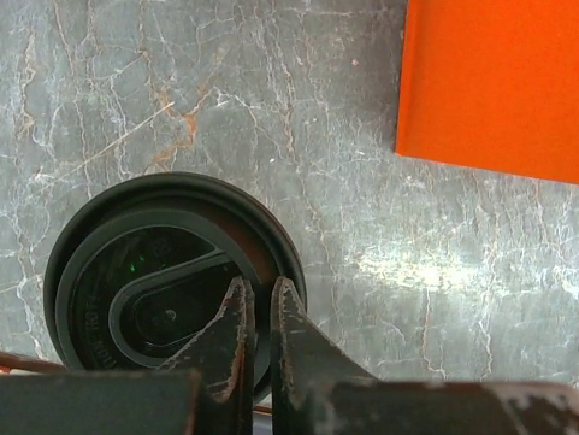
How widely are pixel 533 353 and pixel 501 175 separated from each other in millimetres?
101

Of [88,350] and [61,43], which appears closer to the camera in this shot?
[88,350]

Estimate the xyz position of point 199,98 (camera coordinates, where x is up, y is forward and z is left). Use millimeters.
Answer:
(60, 236, 45)

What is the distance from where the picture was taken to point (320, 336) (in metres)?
0.10

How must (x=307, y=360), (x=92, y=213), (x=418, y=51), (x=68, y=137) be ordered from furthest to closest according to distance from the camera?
(x=68, y=137) → (x=418, y=51) → (x=92, y=213) → (x=307, y=360)

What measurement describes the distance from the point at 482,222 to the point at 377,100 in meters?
0.08

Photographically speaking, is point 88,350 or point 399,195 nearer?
point 88,350

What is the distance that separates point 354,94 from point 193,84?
0.08 meters

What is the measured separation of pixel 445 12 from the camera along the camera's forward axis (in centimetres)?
17.9

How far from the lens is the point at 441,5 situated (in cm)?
18.4

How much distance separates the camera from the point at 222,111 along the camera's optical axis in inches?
9.34

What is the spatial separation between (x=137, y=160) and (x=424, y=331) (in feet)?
0.58

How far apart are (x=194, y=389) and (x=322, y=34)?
0.23 metres

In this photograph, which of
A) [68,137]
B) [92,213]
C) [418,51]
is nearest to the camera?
[92,213]

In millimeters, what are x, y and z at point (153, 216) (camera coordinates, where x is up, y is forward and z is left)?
(0, 138, 40)

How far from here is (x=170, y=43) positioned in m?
0.23

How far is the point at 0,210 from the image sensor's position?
24.1cm

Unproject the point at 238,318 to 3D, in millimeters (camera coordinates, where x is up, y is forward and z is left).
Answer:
(-23, 108, 12)

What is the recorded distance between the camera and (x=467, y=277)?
0.25 m

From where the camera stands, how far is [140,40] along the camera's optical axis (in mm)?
231

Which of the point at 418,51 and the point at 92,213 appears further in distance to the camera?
the point at 418,51

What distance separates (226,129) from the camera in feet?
0.78

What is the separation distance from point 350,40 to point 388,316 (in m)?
0.14
